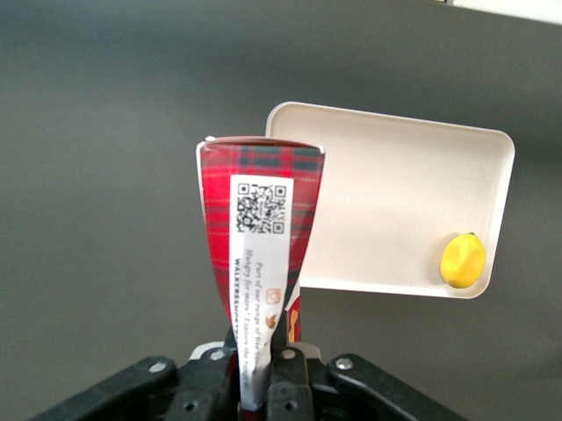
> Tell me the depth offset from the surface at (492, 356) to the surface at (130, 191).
About -9.2 cm
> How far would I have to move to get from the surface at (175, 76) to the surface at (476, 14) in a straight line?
About 44.6 cm
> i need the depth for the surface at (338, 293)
About 52.9 cm
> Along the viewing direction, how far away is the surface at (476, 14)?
About 49.7 cm
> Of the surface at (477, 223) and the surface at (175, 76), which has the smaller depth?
The surface at (175, 76)
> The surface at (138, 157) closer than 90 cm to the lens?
Yep
